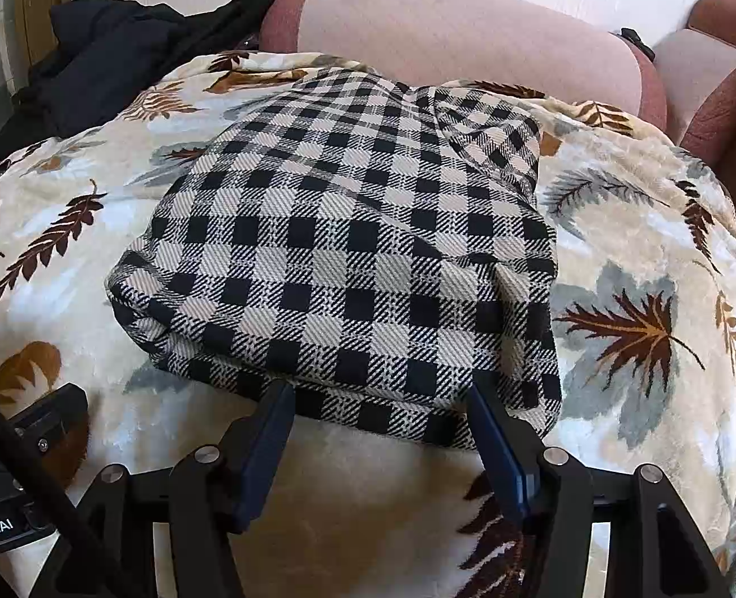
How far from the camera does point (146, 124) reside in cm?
33.8

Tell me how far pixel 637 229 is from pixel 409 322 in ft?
0.889

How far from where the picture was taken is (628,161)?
1.121 ft

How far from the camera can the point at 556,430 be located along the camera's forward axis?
0.145m

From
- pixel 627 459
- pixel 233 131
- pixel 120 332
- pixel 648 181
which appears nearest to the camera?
pixel 627 459

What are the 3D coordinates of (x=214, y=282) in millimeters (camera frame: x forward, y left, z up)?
(146, 69, 7)

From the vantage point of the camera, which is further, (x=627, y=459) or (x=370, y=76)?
(x=370, y=76)

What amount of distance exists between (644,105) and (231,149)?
2.280 ft

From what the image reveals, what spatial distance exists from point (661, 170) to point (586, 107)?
6.69 inches

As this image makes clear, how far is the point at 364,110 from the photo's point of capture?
0.744 ft

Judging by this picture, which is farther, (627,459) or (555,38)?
(555,38)

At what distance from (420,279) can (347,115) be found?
0.150m

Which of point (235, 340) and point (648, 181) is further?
point (648, 181)

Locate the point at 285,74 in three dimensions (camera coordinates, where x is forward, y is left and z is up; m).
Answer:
(0.456, 0.134, 0.352)

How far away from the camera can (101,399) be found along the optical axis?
13.4 cm

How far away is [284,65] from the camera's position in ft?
1.516

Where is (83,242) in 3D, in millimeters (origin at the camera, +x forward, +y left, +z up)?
(206, 228, 43)

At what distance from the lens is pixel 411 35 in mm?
452

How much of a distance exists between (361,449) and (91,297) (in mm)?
192

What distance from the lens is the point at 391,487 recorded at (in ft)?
0.409

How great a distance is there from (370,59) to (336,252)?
513 mm

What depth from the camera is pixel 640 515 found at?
47 millimetres

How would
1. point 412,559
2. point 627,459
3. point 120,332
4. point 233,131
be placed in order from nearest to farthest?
point 412,559 → point 627,459 → point 120,332 → point 233,131
